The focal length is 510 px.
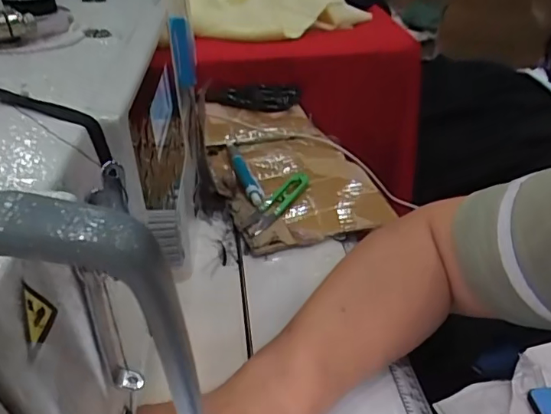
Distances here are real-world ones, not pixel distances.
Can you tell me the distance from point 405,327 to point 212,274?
17.2cm

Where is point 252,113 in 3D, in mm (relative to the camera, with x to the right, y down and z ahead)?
(-29, -118, 642)

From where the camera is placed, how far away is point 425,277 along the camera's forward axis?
33.8cm

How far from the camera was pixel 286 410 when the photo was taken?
0.876 ft

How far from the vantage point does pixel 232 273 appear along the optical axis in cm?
42.8

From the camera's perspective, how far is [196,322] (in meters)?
0.377

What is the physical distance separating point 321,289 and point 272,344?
0.060 meters

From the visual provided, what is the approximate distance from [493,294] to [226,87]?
0.447 m

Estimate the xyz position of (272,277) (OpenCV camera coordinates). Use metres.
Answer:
(-0.003, 0.061, 0.436)

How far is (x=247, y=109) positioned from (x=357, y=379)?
0.425 m

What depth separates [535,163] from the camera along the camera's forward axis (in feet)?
3.561

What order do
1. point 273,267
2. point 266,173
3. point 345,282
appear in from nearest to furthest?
point 345,282, point 273,267, point 266,173

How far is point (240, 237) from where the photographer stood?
18.09 inches

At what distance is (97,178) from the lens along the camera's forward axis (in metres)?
0.127

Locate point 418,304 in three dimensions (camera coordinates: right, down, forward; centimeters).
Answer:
(9.3, 6.4, 33.1)

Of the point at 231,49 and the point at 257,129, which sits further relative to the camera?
the point at 231,49

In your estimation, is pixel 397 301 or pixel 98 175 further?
pixel 397 301

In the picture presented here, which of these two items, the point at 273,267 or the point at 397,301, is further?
the point at 273,267

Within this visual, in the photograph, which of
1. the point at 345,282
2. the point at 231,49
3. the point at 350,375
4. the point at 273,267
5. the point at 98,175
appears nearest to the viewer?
the point at 98,175

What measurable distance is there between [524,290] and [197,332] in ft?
0.726

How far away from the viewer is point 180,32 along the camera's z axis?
30.2cm

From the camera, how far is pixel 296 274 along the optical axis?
0.439 metres

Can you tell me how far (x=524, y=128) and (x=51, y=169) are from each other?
44.39 inches
